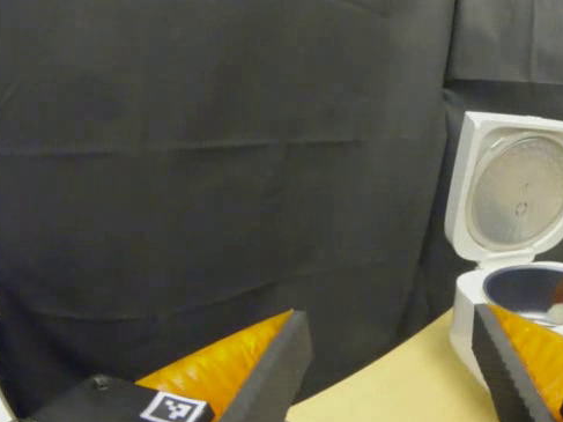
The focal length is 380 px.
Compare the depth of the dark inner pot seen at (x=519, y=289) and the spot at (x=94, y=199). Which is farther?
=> The spot at (x=94, y=199).
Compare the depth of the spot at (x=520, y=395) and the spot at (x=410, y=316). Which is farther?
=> The spot at (x=410, y=316).
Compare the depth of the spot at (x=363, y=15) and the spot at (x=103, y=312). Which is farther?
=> The spot at (x=363, y=15).
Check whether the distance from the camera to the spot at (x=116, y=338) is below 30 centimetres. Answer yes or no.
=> No.
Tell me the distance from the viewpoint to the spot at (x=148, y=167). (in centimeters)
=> 69 centimetres.
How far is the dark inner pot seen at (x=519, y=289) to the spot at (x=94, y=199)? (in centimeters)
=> 78 centimetres.
